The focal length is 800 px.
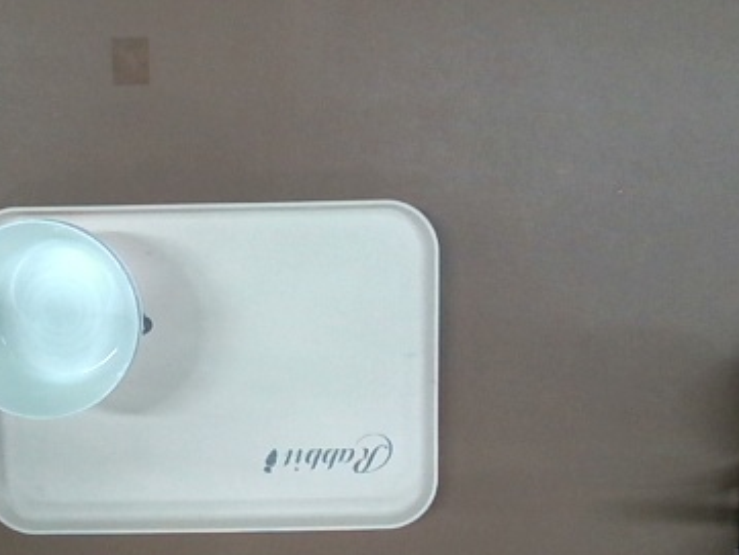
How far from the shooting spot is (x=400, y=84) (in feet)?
1.70

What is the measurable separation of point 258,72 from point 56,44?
0.13 metres

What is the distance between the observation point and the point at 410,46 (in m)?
0.52

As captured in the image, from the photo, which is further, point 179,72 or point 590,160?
point 590,160

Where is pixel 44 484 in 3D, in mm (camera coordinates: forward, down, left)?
(518, 142, 223)

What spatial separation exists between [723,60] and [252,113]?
1.000 ft

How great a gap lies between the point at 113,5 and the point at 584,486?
1.469 feet

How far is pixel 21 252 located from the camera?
0.48 m

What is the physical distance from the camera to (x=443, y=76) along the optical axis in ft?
1.71

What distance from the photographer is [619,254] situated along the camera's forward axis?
544 mm

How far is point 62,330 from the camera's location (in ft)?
1.63

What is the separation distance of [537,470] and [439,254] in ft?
0.54

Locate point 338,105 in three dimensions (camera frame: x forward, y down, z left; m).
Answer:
(0.515, -0.110, 0.021)

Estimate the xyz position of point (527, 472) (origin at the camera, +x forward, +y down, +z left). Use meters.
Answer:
(0.553, 0.134, -0.107)

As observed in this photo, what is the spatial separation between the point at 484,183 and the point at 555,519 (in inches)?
9.31

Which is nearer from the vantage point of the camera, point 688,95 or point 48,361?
point 48,361

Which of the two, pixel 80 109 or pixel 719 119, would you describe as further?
pixel 719 119

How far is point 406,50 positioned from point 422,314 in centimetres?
17.1

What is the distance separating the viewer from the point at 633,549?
0.57 m

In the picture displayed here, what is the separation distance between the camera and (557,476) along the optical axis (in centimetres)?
55.5

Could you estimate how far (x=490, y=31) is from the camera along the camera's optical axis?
20.49 inches
